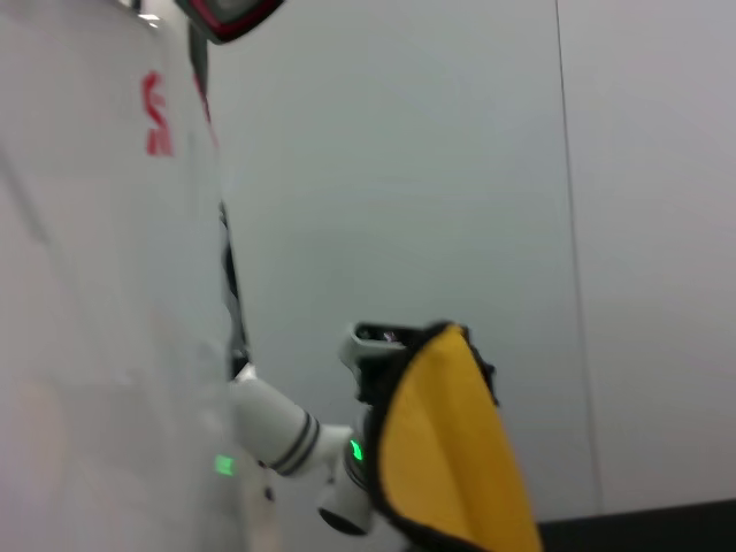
Question: Checking: how far is the point at (x=603, y=74) from my camera right now, in cm? Roughly is fine.
Answer: 77cm.

Question: What's the distance to the point at (x=274, y=362) from the camera position, in cm? Roughly is fine.
Answer: 82cm.

Question: depth from camera for the point at (x=396, y=293)
[cm] Roughly is fine.
Answer: 81cm.

Question: Depth reading at the point at (x=281, y=378), in cm? Roughly is fine.
Answer: 83cm.

